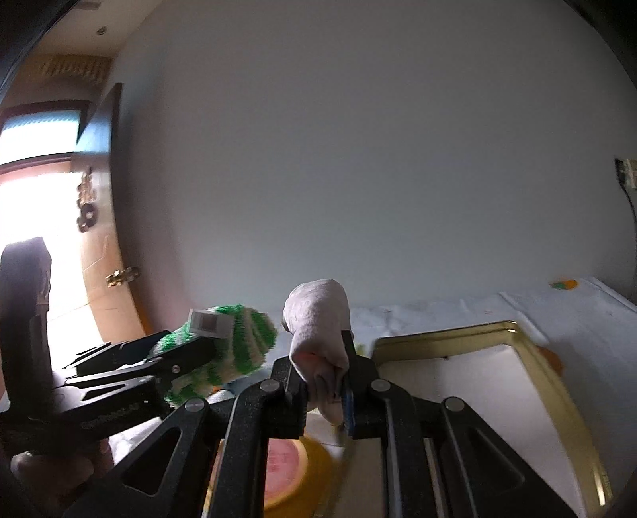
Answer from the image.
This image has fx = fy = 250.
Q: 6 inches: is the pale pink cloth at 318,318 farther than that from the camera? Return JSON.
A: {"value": false}
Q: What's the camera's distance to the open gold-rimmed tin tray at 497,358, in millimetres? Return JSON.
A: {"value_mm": 239}
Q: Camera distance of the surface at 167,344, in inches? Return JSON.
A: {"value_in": 6.1}
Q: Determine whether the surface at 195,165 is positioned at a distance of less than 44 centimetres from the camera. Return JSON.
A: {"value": false}
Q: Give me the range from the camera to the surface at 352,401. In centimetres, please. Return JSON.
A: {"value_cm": 7.3}
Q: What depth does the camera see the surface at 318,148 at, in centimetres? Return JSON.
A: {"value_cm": 50.7}
